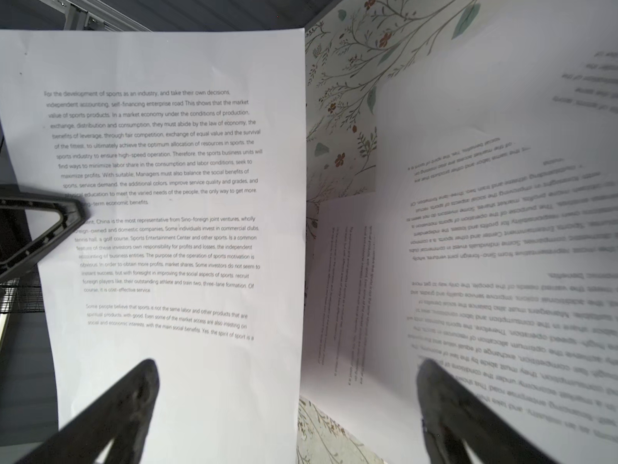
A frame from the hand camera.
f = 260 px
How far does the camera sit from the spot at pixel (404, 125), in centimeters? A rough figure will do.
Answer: It's about 26 cm away.
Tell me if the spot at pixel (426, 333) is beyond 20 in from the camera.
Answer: No.
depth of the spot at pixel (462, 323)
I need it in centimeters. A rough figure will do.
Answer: About 19 cm.
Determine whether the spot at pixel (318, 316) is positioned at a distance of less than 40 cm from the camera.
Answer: Yes.
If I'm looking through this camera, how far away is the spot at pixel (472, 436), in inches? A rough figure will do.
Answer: That's 3 in.
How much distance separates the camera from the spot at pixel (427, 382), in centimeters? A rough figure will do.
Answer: Roughly 9 cm.
